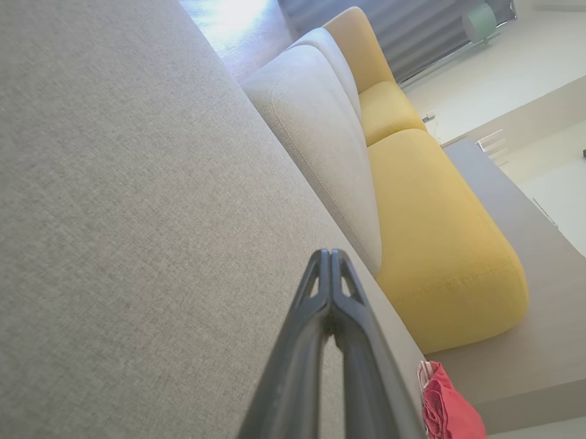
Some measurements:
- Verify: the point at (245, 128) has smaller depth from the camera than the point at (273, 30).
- yes
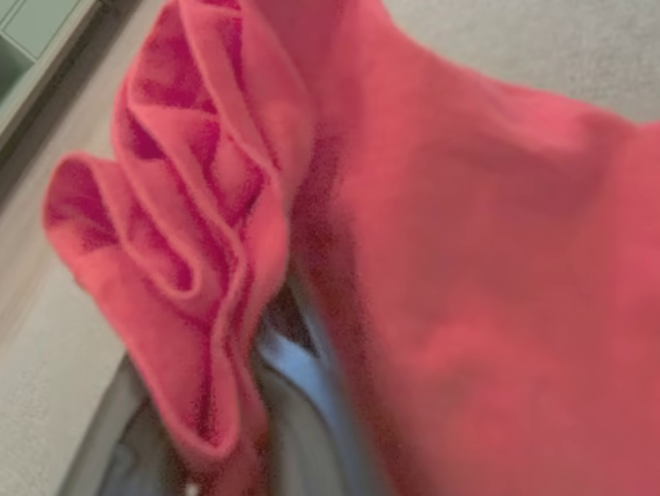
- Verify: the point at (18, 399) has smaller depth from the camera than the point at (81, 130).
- yes
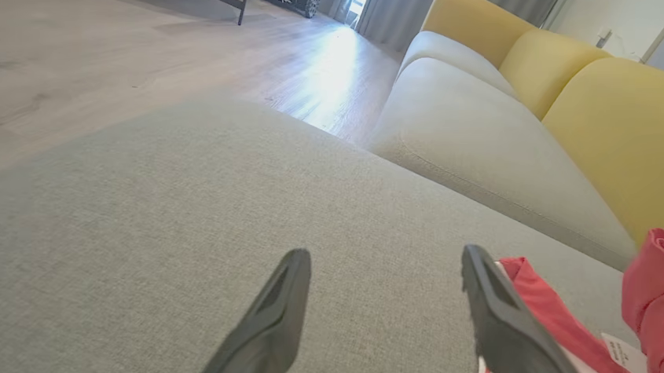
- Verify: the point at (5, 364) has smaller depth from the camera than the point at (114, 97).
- yes
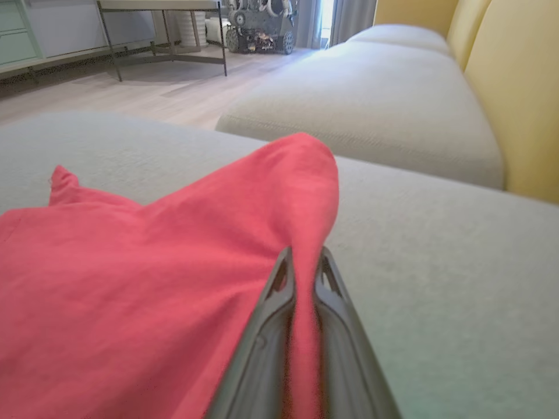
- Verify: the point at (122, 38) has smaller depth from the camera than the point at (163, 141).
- no
